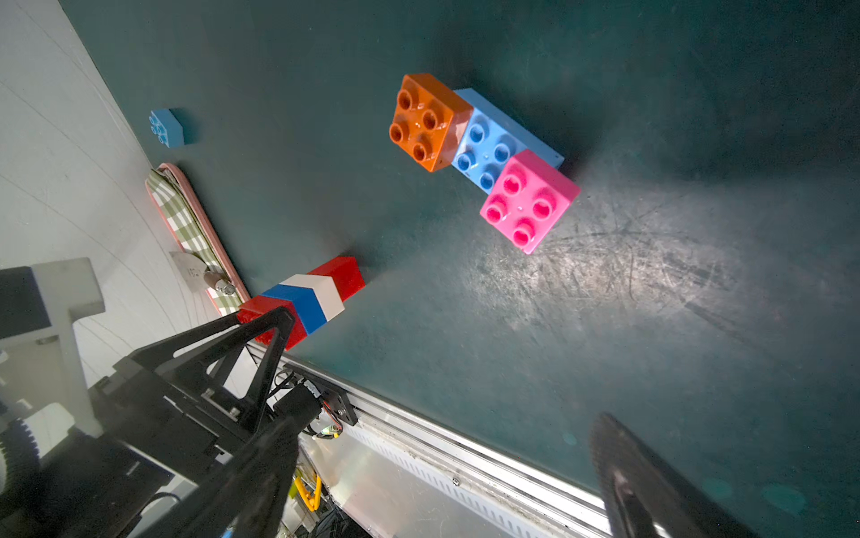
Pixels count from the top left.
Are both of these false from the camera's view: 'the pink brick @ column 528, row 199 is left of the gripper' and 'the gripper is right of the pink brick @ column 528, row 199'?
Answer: yes
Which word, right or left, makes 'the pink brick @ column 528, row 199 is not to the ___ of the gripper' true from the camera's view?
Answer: left
